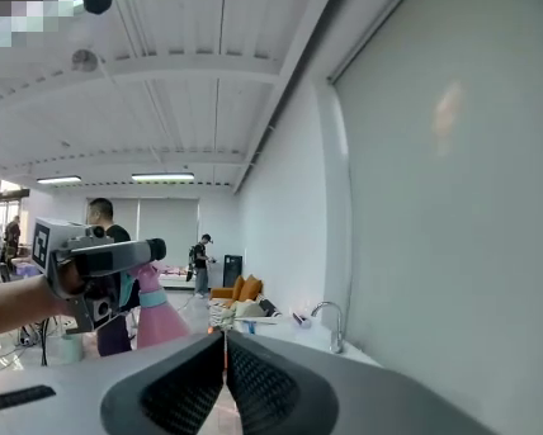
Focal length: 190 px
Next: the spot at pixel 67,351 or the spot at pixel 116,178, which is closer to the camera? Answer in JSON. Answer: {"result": "spot at pixel 67,351"}
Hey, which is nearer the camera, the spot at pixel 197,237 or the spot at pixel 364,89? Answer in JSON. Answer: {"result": "spot at pixel 364,89"}
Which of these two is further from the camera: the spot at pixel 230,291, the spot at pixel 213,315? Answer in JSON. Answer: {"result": "spot at pixel 230,291"}
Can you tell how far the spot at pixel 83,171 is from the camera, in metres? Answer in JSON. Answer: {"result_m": 2.36}
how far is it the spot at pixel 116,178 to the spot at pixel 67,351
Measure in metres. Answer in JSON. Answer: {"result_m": 3.07}
